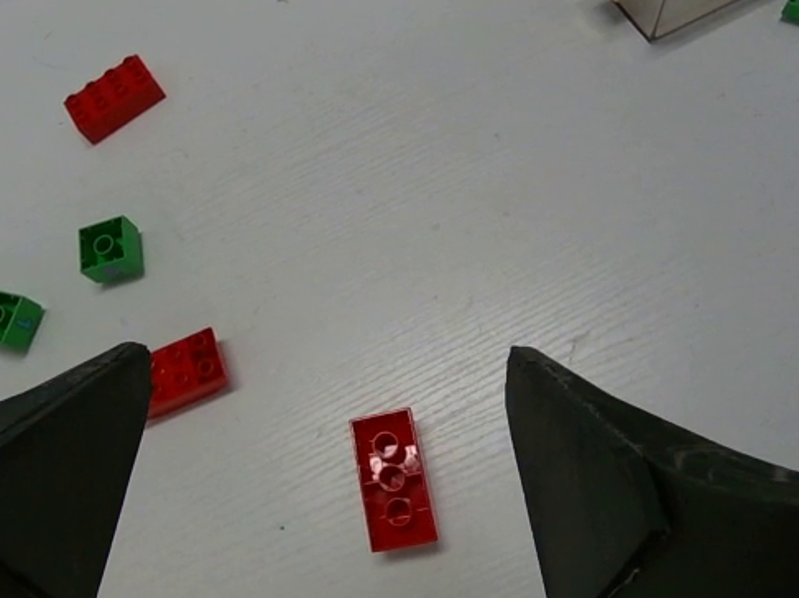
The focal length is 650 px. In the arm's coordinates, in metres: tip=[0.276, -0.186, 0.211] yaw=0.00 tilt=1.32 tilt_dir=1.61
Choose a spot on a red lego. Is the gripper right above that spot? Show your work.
Red lego: at (398, 508)
Spot straight below the gripper: (406, 478)
Error right in the image ≈ -0.004 m
Error up in the image ≈ -0.013 m
Image right, in the arm's axes = (cos(yaw), sin(yaw)) = (cos(0.00), sin(0.00)) = (1.000, 0.000)
Image up, in the arm's axes = (-sin(yaw), cos(yaw)) = (0.000, 1.000)
Move = error right × image right + error up × image up = -0.004 × (1.000, 0.000) + (-0.013) × (0.000, 1.000) = (-0.004, -0.013) m
Goal = tip + move = (0.276, -0.186) + (-0.004, -0.013) = (0.272, -0.199) m
Distance to move = √((-0.004)² + (-0.013)²) = 0.014 m
Lined up (within 0.02 m)? 0.014 < 0.02, so yes
